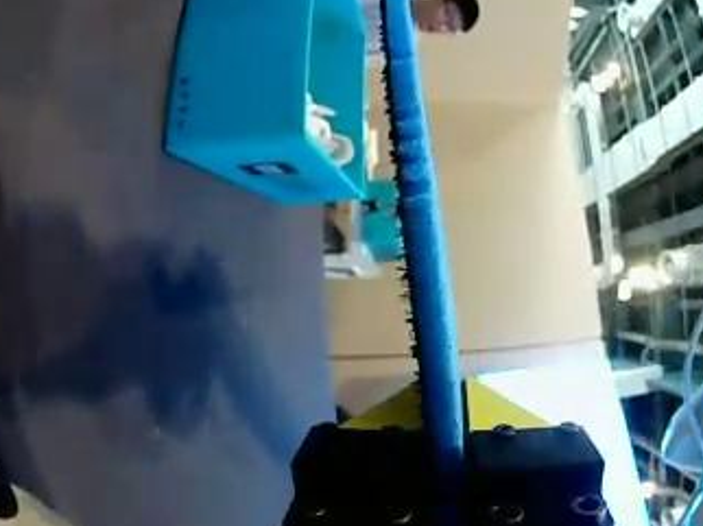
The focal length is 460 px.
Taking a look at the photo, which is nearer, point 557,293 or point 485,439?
point 485,439

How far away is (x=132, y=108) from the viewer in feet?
1.115

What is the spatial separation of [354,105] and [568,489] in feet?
2.369

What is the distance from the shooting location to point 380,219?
6.638 ft

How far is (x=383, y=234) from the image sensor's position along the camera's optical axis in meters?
2.016

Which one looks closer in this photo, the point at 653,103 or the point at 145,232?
the point at 145,232

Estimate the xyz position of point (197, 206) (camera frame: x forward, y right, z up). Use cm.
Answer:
(46.6, -16.4, 5.5)

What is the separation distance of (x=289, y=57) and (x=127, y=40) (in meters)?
0.145

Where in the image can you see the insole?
[422, 238]

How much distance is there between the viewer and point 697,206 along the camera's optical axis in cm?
494.2

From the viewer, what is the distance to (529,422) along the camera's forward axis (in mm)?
81

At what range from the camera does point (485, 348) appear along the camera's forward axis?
7.544 feet

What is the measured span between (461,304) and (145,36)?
2.204 meters

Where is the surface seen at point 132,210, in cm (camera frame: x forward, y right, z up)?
(35.2, -18.4, 3.7)

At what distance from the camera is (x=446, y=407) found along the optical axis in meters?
0.074

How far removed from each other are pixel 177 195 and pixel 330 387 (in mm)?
707

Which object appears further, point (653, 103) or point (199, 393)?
point (653, 103)

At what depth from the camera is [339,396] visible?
2355mm
